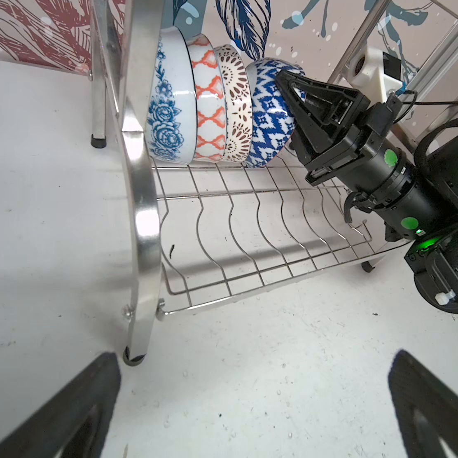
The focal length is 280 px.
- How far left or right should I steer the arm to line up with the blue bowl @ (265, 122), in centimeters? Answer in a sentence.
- Taken left-right from the claw, the blue bowl @ (265, 122) is located 1.6 cm to the right.
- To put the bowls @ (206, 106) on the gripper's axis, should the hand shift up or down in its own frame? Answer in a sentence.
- For pointing at the bowls @ (206, 106), the required vertical shift in gripper coordinates is up.
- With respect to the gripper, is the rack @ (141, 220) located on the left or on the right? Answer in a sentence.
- Measured against the claw, the rack @ (141, 220) lies left.
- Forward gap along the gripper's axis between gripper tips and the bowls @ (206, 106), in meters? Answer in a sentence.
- The along-axis distance from the fingertips to the bowls @ (206, 106) works out to 0.183 m.
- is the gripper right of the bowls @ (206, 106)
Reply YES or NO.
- YES.
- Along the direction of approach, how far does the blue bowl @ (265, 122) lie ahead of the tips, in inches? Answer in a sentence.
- The approach depth from the fingertips to the blue bowl @ (265, 122) is about 8.2 in.
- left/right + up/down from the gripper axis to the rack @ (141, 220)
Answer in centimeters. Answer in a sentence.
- The in-plane displacement from the gripper axis to the rack @ (141, 220) amounts to 5.0 cm to the left and 2.4 cm up.
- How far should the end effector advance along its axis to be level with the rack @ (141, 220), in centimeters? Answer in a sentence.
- The axial distance from the jaws to the rack @ (141, 220) is 5.2 cm.
